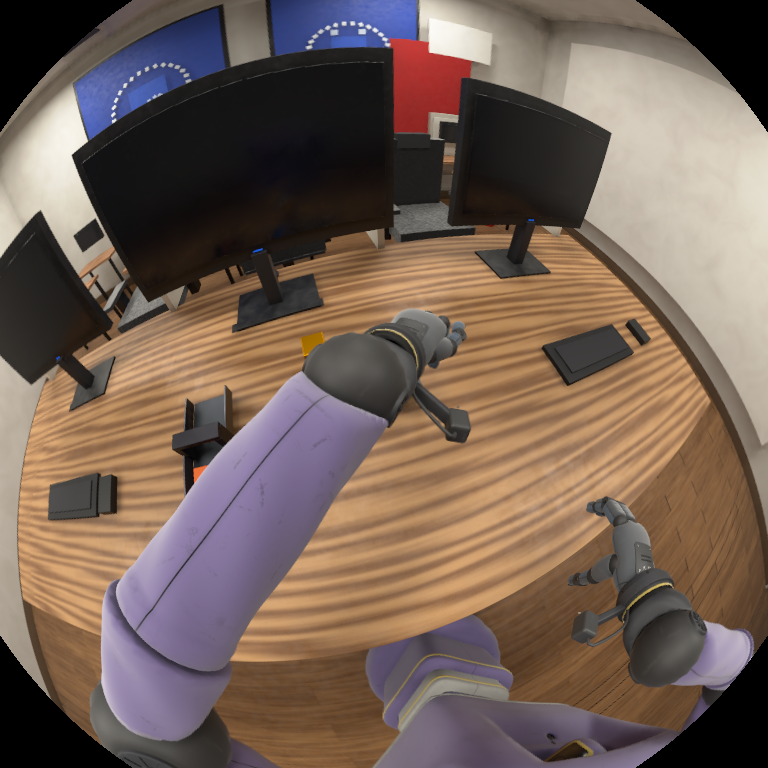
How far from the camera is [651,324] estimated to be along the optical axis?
0.870 metres

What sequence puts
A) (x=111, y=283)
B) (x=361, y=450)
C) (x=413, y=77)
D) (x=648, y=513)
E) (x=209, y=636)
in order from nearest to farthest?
(x=209, y=636) < (x=361, y=450) < (x=648, y=513) < (x=413, y=77) < (x=111, y=283)

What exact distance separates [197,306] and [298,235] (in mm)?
565

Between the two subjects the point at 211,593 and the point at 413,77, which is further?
the point at 413,77

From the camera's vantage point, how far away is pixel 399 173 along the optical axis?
1.536 m

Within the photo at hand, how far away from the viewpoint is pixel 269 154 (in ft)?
1.569

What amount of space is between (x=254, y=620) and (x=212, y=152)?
3.542 ft

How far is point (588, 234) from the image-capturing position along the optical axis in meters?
2.598

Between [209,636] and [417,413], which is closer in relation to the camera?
[209,636]

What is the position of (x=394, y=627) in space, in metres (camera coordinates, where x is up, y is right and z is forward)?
(-0.486, 0.021, 0.401)

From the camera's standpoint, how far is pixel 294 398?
5.40 inches

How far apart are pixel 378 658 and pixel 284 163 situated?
5.418ft

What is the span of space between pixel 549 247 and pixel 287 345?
1.354 m

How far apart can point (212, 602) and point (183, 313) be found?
118.9 cm

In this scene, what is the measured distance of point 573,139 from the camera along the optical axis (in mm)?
529

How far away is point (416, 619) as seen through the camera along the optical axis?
410 millimetres

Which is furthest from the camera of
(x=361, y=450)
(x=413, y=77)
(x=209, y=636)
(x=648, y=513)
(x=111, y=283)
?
(x=111, y=283)

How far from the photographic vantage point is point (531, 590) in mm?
947

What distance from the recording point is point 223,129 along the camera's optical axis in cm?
37.3

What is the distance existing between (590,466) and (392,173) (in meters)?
0.971

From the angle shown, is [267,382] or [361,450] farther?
[267,382]

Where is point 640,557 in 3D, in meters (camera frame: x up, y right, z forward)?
(-0.177, 0.262, 0.153)

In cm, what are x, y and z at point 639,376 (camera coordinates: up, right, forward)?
(2.8, 94.1, 71.1)
